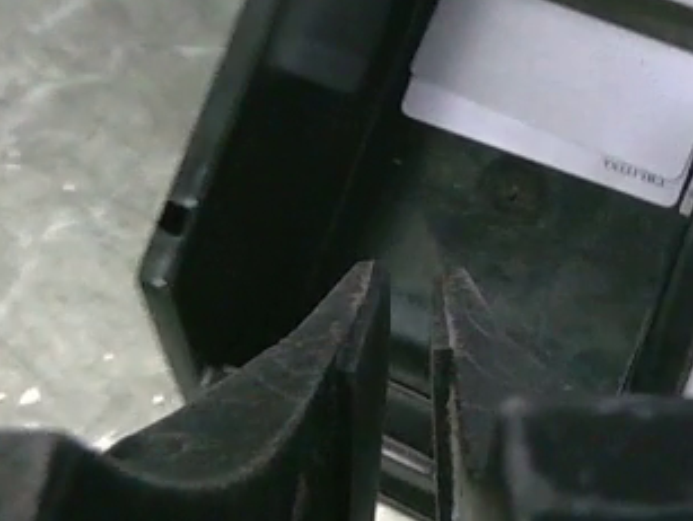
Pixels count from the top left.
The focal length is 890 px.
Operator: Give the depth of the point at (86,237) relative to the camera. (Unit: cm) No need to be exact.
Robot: 31 centimeters
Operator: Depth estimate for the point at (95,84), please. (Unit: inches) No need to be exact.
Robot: 12 inches
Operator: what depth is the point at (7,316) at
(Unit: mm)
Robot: 321 millimeters
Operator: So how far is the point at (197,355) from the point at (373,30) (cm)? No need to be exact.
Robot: 10 centimeters
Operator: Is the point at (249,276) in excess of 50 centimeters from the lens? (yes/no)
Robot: No
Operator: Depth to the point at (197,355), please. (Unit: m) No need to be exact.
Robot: 0.23 meters
